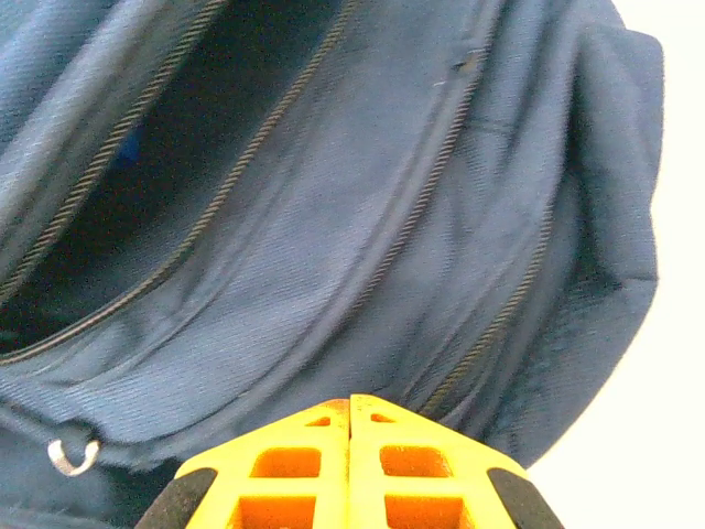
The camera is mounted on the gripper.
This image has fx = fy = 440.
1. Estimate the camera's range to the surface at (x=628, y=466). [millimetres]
136 mm
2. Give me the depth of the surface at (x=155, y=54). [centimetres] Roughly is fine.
8 cm
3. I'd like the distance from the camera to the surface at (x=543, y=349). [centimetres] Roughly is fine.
12 cm
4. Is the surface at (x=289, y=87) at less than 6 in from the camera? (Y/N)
Y
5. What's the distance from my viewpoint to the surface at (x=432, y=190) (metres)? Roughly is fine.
0.11 m
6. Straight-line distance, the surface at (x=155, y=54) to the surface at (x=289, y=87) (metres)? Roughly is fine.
0.03 m
